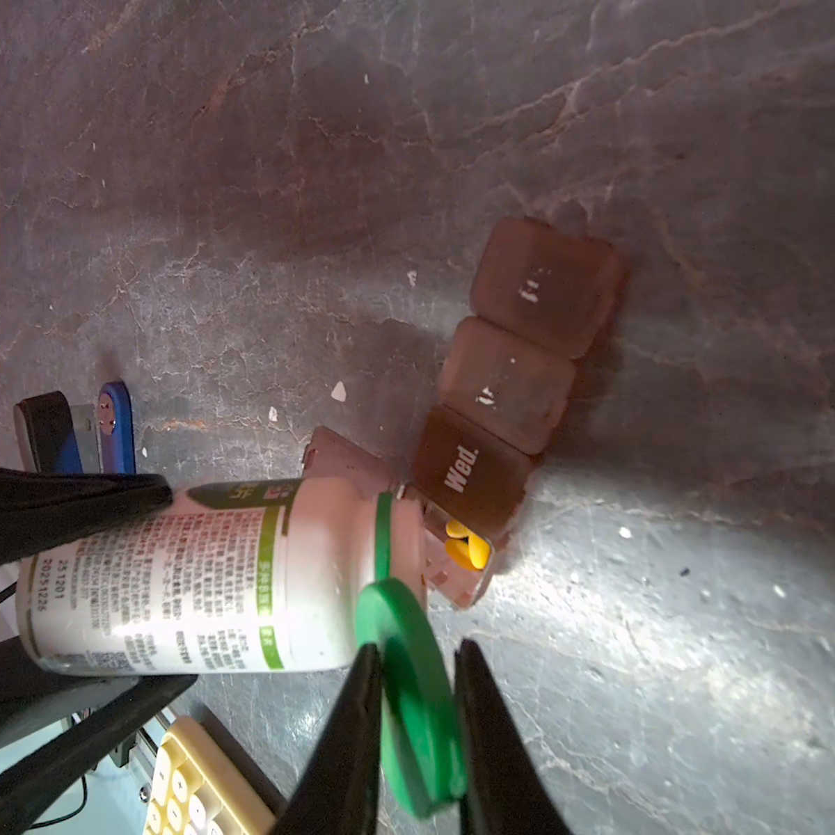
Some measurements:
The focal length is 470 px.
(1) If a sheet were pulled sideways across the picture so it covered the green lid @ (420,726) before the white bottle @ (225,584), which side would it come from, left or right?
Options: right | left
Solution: right
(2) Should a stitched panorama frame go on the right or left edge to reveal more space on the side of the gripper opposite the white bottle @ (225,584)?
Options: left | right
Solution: right
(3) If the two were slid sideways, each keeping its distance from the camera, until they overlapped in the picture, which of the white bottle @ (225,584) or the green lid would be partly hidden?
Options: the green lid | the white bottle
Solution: the white bottle
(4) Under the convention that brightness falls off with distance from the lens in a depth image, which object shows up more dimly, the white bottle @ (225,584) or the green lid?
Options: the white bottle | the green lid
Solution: the white bottle
